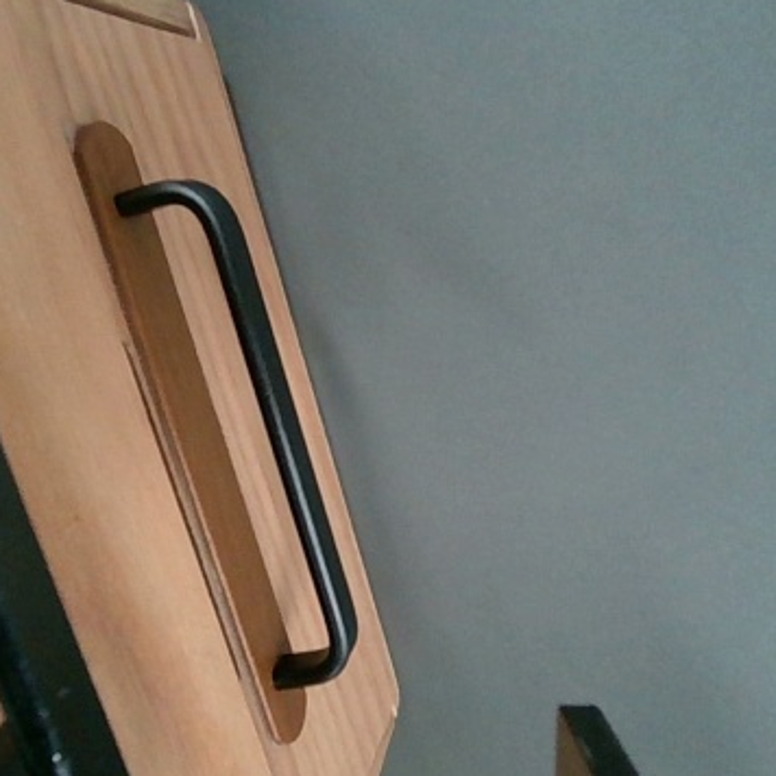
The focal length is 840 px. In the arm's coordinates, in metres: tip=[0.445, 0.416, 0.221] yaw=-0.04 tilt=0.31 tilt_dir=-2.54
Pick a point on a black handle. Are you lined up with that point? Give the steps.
Black handle: pixel (301, 670)
Where the gripper would land: (464, 389)
Gap right in the image ≈ -0.036 m
Gap up in the image ≈ -0.062 m
Image right, in the arm's axes = (cos(yaw), sin(yaw)) = (cos(-0.04), sin(-0.04)) = (0.999, -0.040)
Image up, in the arm's axes = (-sin(yaw), cos(yaw)) = (0.040, 0.999)
Move = gap right × image right + gap up × image up = -0.036 × (0.999, -0.040) + (-0.062) × (0.040, 0.999) = (-0.038, -0.060) m
Target = tip + move = (0.445, 0.416) + (-0.038, -0.060) = (0.407, 0.356) m
Distance to move = √((-0.038)² + (-0.060)²) = 0.071 m
Lined up (within 0.02 m)? 0.071 ≥ 0.02, so no
